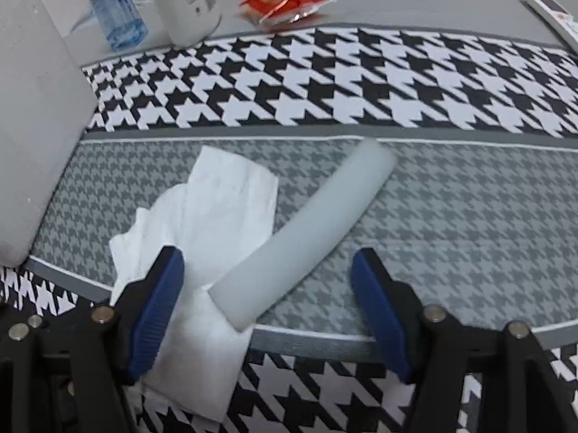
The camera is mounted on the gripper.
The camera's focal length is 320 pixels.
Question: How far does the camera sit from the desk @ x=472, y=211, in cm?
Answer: Roughly 12.7 cm from the viewpoint.

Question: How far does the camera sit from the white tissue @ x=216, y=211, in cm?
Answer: Roughly 15.0 cm from the viewpoint.

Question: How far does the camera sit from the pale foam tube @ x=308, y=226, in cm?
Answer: Roughly 13.1 cm from the viewpoint.

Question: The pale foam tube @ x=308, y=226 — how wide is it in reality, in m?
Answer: It measures about 0.023 m.

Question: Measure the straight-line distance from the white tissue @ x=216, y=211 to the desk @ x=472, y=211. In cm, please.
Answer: The distance is about 12.6 cm.

